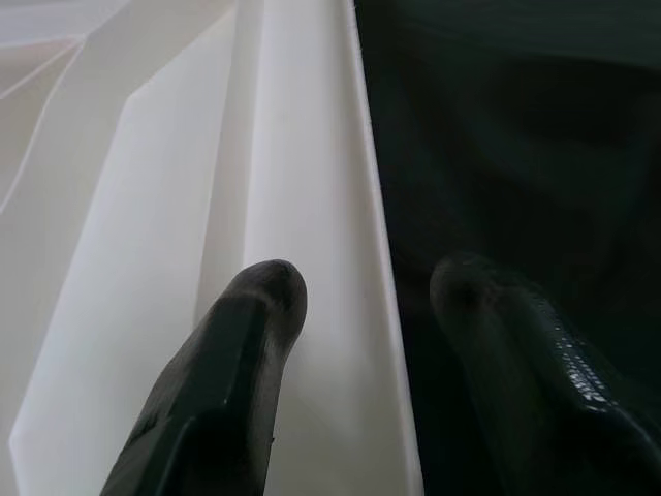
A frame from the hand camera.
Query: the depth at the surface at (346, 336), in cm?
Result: Roughly 11.8 centimetres from the viewpoint.
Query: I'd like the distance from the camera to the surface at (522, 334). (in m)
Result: Around 0.066 metres.
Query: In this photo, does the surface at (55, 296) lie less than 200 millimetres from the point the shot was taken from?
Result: yes
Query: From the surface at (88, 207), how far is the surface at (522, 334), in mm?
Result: It comes to 172 millimetres.
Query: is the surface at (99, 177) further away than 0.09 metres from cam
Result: yes
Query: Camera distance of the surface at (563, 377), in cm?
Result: 5.9 centimetres from the camera.
